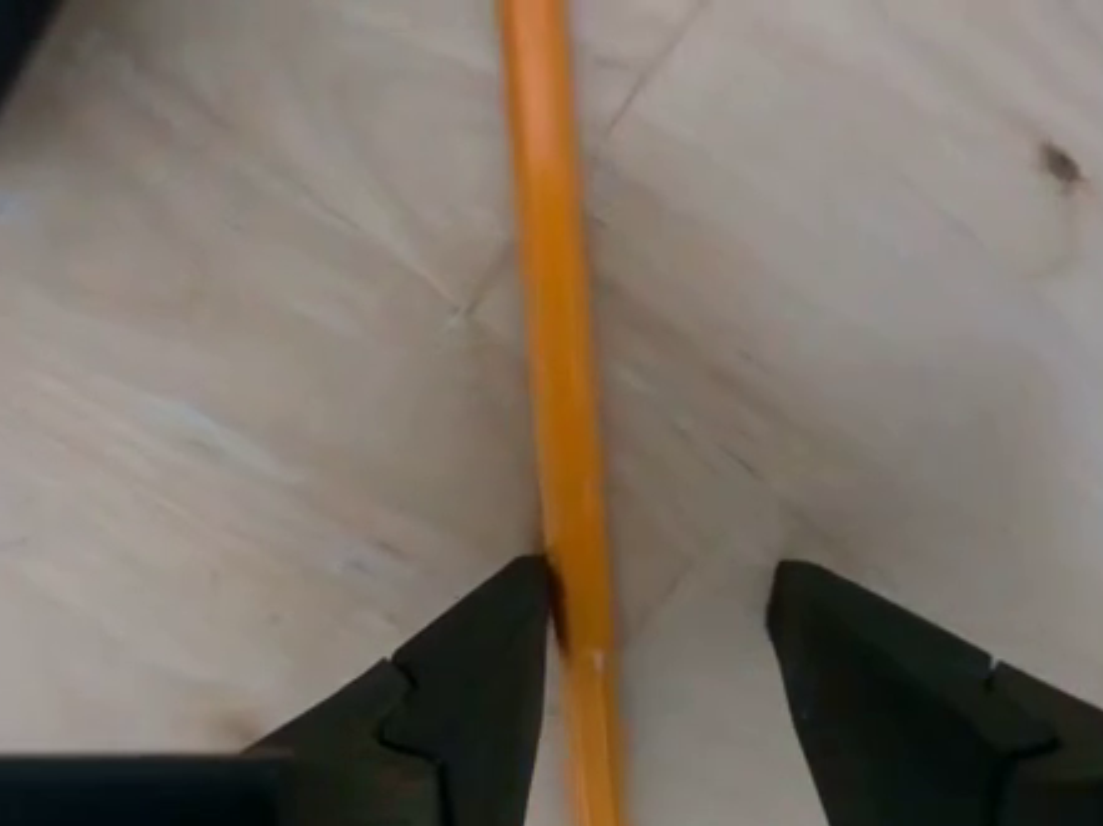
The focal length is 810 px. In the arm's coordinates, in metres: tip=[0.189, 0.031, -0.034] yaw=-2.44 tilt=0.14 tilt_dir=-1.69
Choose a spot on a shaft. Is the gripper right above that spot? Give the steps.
Shaft: at (567, 562)
Going straight down, the gripper lands at: (660, 591)
Offset right in the picture ≈ -0.014 m
Offset up in the picture ≈ 0.012 m
Picture right, in the arm's axes = (cos(yaw), sin(yaw)) = (cos(-2.44), sin(-2.44)) = (-0.764, -0.645)
Picture up, in the arm's axes = (-sin(yaw), cos(yaw)) = (0.645, -0.764)
Move = offset right · picture right + offset up · picture up = -0.014 · (-0.764, -0.645) + 0.012 · (0.645, -0.764) = (0.018, 0.000) m
New position = tip + move = (0.189, 0.031) + (0.018, 0.000) = (0.207, 0.031) m
Length of the move = √(0.018² + 0.000²) = 0.018 m
Lined up (within 0.02 m)? 0.018 < 0.02, so yes
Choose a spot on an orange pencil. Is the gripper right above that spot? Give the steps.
Orange pencil: at (547, 298)
Going straight down, the gripper lands at: (660, 591)
Offset right in the picture ≈ -0.015 m
Offset up in the picture ≈ 0.041 m
Picture right, in the arm's axes = (cos(yaw), sin(yaw)) = (cos(-2.44), sin(-2.44)) = (-0.764, -0.645)
Picture up, in the arm's axes = (-sin(yaw), cos(yaw)) = (0.645, -0.764)
Move = offset right · picture right + offset up · picture up = -0.015 · (-0.764, -0.645) + 0.041 · (0.645, -0.764) = (0.038, -0.022) m
New position = tip + move = (0.189, 0.031) + (0.038, -0.022) = (0.227, 0.009) m
Length of the move = √(0.038² + (-0.022)²) = 0.044 m
Lined up (within 0.02 m)? 0.044 ≥ 0.02, so no
